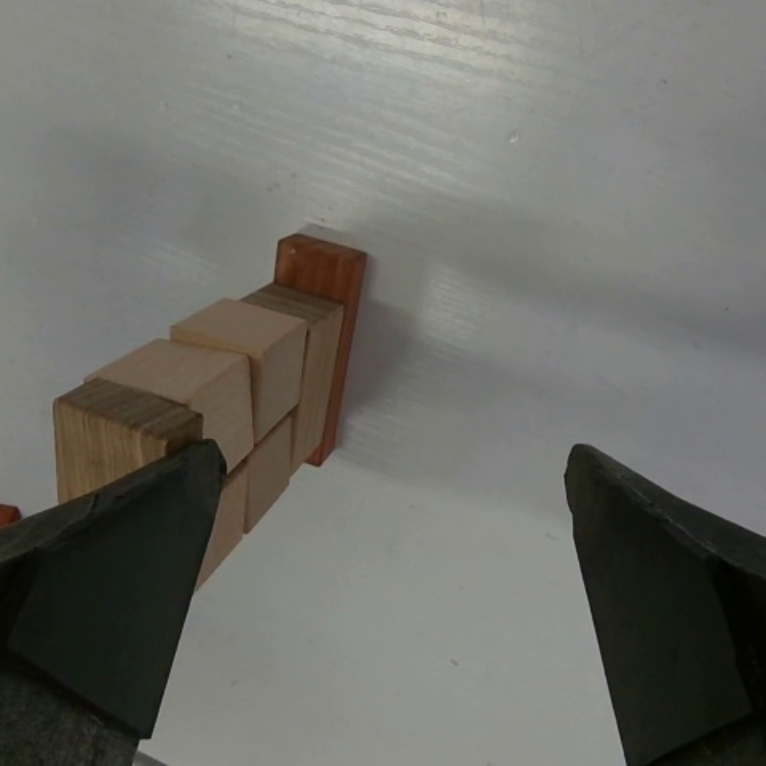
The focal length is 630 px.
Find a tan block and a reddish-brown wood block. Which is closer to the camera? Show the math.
Tan block: at (232, 326), depth ~ 18.3 cm
Reddish-brown wood block: at (316, 267), depth ~ 22.3 cm
Compare the depths: 18.3 < 22.3
Answer: tan block
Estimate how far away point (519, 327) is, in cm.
22.5
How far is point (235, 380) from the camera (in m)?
0.17
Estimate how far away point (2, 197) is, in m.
0.27
